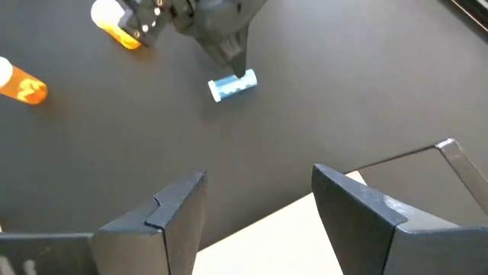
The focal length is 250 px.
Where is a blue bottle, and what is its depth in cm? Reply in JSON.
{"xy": [232, 85], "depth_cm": 33.3}
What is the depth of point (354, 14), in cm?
36.3
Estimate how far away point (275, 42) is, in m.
0.364
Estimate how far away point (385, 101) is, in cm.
32.5
